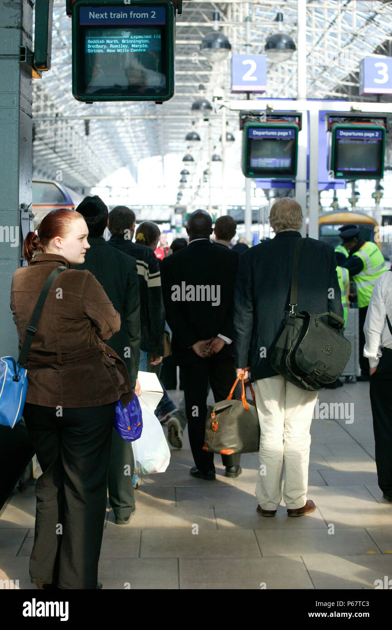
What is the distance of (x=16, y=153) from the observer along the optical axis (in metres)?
5.05

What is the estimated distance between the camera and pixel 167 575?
13.0 ft

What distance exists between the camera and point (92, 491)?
345cm

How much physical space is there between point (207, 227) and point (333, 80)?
2918 cm

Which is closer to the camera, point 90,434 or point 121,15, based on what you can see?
point 90,434

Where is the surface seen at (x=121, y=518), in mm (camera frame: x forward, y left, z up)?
(4750, 460, -1252)

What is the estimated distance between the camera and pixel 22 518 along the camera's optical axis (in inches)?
189

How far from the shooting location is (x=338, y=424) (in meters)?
7.60

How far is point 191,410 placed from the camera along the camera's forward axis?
5.57 m

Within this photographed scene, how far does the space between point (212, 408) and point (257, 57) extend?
1156cm

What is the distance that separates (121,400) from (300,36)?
1067 centimetres

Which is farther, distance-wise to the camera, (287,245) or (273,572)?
(287,245)

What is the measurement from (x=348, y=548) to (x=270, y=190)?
19.5 metres

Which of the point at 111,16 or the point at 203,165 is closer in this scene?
the point at 111,16

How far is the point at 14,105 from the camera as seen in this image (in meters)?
5.03

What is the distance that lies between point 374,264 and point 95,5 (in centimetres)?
571

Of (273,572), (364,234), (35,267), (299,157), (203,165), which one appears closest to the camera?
(35,267)

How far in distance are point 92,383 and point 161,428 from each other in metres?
1.46

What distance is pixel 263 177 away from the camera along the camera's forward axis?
1182cm

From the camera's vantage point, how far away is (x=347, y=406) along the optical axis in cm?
848

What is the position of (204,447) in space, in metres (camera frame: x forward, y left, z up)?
(4.91, -0.05, -0.84)

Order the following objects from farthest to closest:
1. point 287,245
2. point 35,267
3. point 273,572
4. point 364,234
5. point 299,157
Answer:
point 364,234 > point 299,157 > point 287,245 > point 273,572 > point 35,267
